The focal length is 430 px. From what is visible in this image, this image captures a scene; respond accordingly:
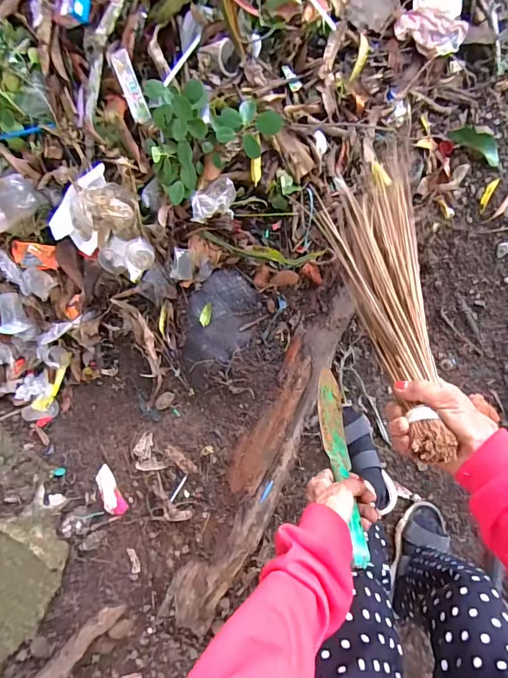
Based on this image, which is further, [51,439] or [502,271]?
[51,439]

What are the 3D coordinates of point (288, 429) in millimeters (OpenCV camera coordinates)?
(75, 196, 922)

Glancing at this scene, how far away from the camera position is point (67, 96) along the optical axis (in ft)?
3.05

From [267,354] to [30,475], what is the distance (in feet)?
2.19

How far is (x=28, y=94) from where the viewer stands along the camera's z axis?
0.94 meters

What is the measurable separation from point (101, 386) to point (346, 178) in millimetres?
784

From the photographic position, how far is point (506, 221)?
0.91m

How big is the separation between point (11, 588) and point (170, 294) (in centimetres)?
76.2

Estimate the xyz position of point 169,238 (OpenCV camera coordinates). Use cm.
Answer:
(-18.6, -22.2, 94.2)

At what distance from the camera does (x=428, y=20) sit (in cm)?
86.9

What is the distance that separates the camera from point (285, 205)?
898 mm

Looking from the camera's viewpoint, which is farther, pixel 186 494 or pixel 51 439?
pixel 51 439

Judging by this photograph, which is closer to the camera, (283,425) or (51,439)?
(283,425)

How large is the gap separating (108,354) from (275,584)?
861mm

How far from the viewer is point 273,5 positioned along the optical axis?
2.731 ft

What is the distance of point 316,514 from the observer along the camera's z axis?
399 mm

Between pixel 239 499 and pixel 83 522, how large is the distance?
38.2cm

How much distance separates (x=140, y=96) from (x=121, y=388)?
2.201ft

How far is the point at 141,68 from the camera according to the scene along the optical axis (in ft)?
2.93

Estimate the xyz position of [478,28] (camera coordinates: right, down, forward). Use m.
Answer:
(0.454, -0.628, 0.862)

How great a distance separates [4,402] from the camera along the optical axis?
3.935 feet
